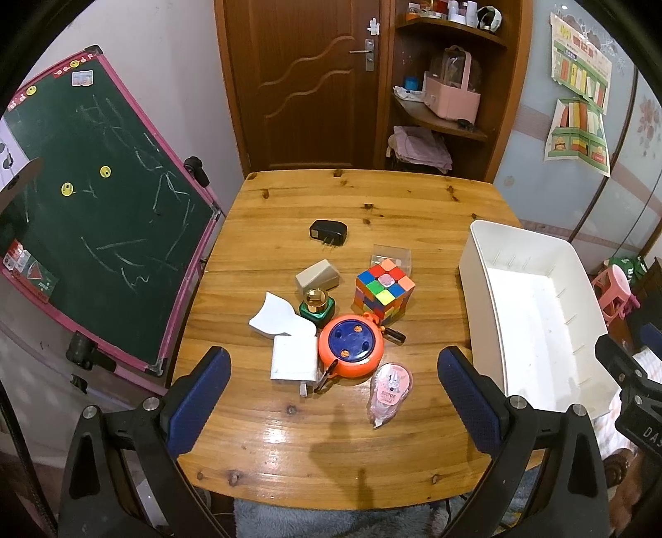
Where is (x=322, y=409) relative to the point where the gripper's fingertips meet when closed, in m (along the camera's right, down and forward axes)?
(-0.011, 0.123, 0.144)

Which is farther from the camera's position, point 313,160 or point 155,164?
point 313,160

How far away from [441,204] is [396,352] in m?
0.360

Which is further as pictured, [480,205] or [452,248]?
[480,205]

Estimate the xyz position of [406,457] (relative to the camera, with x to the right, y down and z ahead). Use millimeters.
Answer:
(87, 210, 232)

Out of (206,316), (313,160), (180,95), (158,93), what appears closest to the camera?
(206,316)

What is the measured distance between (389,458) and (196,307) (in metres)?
0.348

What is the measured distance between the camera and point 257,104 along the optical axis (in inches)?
47.01

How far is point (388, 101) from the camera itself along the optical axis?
3.756 ft

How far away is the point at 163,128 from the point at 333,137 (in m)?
0.981

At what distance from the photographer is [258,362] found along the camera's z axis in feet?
1.021

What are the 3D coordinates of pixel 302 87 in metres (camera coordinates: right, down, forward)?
(-0.163, -1.046, 1.119)

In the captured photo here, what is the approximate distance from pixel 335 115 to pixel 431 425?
4.919 feet

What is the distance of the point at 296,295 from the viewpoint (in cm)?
37.4

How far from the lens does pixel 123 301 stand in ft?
1.253

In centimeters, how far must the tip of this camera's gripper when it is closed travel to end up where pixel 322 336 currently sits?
17.2

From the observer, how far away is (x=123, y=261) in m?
0.392

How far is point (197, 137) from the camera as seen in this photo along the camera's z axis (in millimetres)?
943

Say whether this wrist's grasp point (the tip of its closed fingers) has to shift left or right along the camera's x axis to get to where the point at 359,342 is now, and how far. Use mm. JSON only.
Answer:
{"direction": "right", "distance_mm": 33}

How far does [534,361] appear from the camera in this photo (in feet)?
0.927

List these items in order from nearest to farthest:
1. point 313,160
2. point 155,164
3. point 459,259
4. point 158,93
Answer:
1. point 459,259
2. point 155,164
3. point 158,93
4. point 313,160

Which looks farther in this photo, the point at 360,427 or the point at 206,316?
the point at 206,316

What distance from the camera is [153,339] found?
0.435m

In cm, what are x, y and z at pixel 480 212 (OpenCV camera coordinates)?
(34.0, -14.8, 49.8)

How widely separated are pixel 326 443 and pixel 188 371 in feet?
0.687

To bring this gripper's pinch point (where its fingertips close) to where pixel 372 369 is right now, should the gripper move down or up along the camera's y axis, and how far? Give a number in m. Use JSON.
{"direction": "down", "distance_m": 0.074}

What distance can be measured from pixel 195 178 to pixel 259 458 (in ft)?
2.303
